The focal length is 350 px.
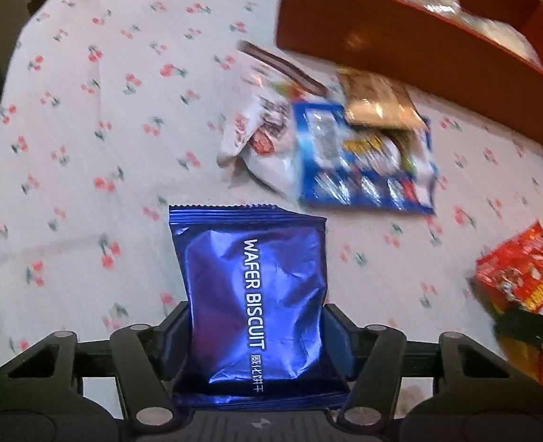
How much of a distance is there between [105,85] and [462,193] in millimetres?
252

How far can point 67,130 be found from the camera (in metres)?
0.187

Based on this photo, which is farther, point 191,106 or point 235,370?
point 191,106

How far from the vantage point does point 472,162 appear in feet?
0.747

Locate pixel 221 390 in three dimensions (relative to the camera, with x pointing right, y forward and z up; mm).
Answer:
(-19, 122, -64)

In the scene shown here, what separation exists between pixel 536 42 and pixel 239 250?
41.0 cm

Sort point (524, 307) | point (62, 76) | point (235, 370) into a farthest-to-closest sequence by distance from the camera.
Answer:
point (62, 76), point (524, 307), point (235, 370)

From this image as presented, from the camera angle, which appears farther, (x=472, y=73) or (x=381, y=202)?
(x=472, y=73)

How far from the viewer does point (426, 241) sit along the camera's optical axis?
19.8 centimetres

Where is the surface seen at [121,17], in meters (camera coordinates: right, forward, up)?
(-0.118, 0.227, 0.163)

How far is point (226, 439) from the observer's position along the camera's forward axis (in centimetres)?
5.4

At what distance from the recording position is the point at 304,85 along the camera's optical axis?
0.722 ft

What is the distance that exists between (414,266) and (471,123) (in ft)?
0.461

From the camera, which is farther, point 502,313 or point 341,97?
point 341,97

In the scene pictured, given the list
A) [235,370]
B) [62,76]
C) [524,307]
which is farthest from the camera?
[62,76]

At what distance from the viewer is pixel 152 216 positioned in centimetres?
17.9

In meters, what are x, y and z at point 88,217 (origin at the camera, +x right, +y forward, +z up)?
(-0.099, 0.173, 0.002)

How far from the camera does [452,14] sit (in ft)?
0.766

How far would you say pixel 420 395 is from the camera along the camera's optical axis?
0.539ft

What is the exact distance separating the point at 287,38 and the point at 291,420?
0.237 metres

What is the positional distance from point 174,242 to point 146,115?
98mm

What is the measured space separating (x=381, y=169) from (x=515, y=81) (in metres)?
0.143

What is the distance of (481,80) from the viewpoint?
0.214 metres
